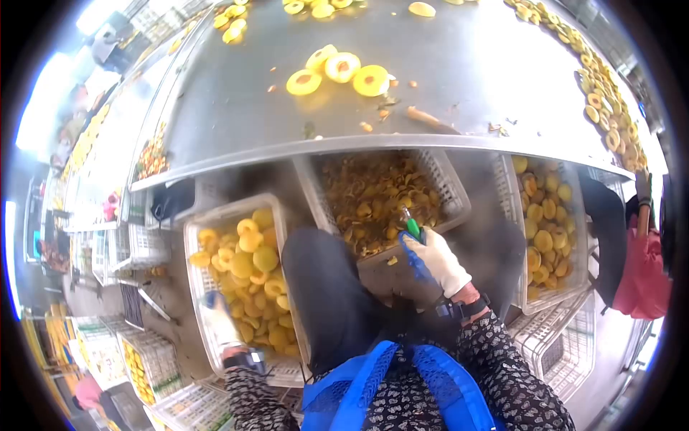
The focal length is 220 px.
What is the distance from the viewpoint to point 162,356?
2.326 feet

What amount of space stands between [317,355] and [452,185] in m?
0.494

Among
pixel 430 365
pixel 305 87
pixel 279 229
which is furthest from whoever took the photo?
pixel 279 229

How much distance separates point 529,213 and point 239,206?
90.7 centimetres

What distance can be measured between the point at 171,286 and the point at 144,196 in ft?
1.704

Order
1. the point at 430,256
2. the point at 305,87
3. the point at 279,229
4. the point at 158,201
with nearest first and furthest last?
the point at 430,256, the point at 305,87, the point at 279,229, the point at 158,201

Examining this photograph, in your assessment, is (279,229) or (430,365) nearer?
(430,365)

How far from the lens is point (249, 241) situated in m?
0.521

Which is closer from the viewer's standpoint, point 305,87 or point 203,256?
point 305,87

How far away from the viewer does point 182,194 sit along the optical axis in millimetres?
696

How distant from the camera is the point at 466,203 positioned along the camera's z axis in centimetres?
46.9

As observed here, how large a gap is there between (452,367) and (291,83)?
553mm

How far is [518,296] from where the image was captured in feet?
1.454

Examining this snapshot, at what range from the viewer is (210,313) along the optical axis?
384mm

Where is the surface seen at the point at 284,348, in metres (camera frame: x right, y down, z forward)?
(-0.197, 0.424, 0.642)

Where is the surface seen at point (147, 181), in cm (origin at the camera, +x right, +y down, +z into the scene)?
(-58.8, -12.5, 46.1)

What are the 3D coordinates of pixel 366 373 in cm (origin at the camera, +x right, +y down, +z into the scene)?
(2.9, 18.4, 22.3)

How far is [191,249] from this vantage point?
582 millimetres

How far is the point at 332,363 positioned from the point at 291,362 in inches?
12.76

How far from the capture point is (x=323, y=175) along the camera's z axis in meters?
0.795

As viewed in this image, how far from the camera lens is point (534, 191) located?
0.527 metres

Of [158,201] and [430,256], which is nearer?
[430,256]

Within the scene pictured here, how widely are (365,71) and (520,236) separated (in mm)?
429
